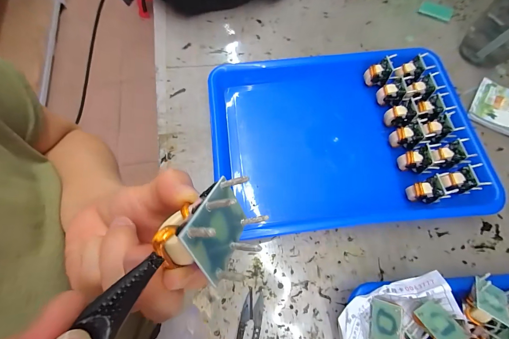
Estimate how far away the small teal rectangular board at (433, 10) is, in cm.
42.0
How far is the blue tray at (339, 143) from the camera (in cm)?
32.8
